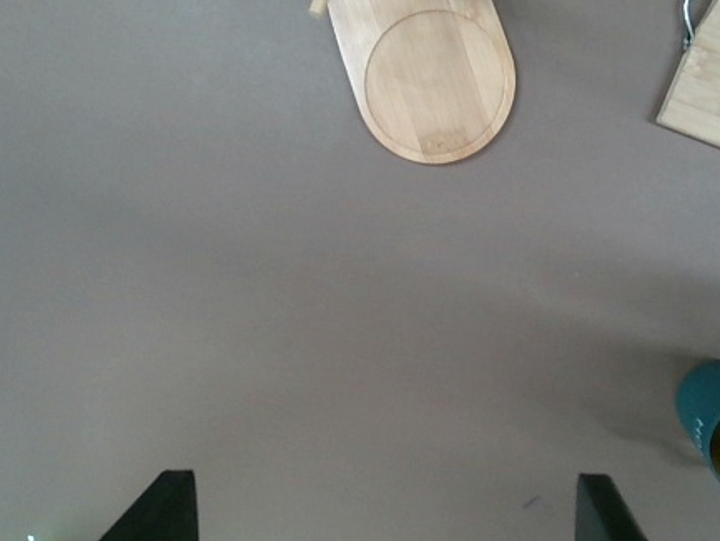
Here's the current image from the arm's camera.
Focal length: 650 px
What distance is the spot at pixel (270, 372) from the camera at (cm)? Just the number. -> 62.7
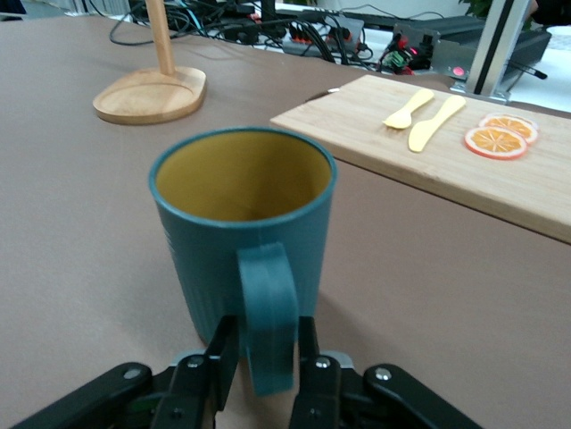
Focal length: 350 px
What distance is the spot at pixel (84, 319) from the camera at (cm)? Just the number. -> 20.2
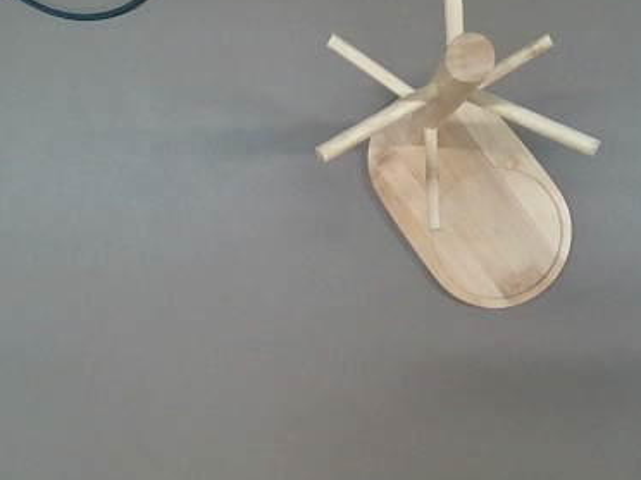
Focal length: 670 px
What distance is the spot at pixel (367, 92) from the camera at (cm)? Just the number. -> 61.8
